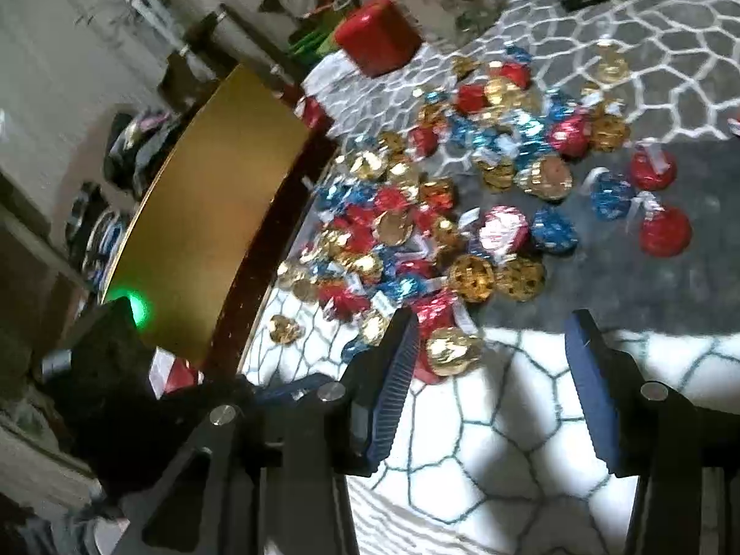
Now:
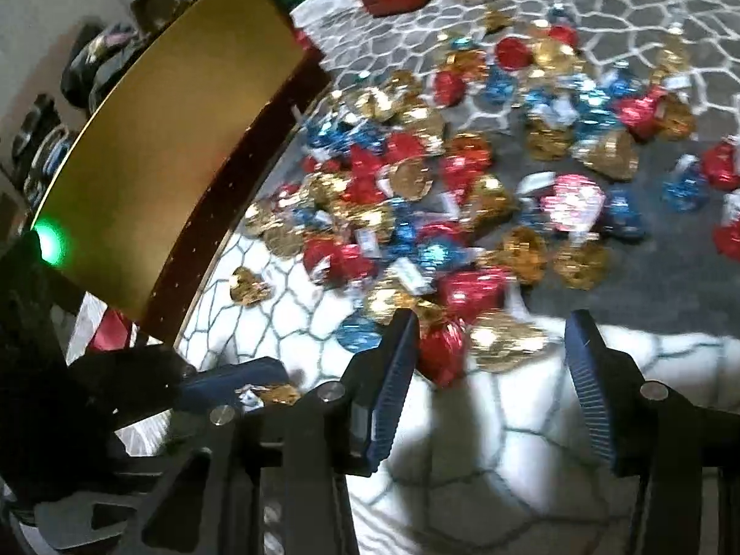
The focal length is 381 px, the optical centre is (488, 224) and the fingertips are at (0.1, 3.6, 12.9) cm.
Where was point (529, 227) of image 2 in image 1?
[474, 255]
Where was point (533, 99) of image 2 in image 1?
[479, 142]
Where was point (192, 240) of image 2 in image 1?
[238, 298]
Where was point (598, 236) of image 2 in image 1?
[518, 255]
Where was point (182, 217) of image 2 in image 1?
[228, 280]
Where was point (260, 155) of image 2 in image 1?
[287, 221]
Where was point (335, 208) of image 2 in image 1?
[340, 259]
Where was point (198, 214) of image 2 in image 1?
[240, 277]
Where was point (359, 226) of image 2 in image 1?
[353, 271]
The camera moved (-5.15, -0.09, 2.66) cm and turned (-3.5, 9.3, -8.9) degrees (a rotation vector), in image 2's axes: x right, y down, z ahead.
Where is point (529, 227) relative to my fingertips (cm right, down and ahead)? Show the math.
In image 1: (474, 255)
Lens distortion: small
Without the rotation = (474, 255) rotated by (3.5, -9.3, 8.9) degrees = (409, 225)
Disparity in x = 409 − 529 = -120 px
Pixels from centre = 409 − 488 = -79 px
Depth = (focal length × move right − pixels from centre × move ahead) ÷ disparity = (381 × (-5.15) − (-79) × 2.66) ÷ (-120) = (-1962.15 − (-210.14)) ÷ (-120) = -1752.01 ÷ (-120) = 14.6 cm
Right of the camera = (x − centre x) × depth ÷ focal length = (529 − 488) × 14.6 ÷ 381 = 1.6 cm
Down from the camera = (y − centre y) × depth ÷ focal length = (227 − 224) × 14.6 ÷ 381 = 0.1 cm
Offset = (right, down, depth) − fingertips = (1.6, 0.1, 14.6) − (0.1, 3.6, 12.9) = (1.5, -3.5, 1.7) cm
Would the fingertips close on that exact spot? no
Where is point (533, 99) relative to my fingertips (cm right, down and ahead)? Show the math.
In image 1: (479, 142)
Lens distortion: small
Without the rotation = (479, 142) rotated by (3.5, -9.3, 8.9) degrees = (431, 111)
Disparity in x = 431 − 533 = -102 px
Pixels from centre = 431 − 488 = -57 px
Depth = (focal length × move right − pixels from centre × move ahead) ÷ disparity = (381 × (-5.15) − (-57) × 2.66) ÷ (-102) = (-1962.15 − (-151.62)) ÷ (-102) = -1810.53 ÷ (-102) = 17.8 cm
Right of the camera ≈ 2.2 cm
Down from the camera ≈ -6.1 cm
Offset = (right, down, depth) − fingertips = (2.2, -6.1, 17.8) − (0.1, 3.6, 12.9) = (2.1, -9.7, 4.9) cm
Would the fingertips close on that exact spot? no
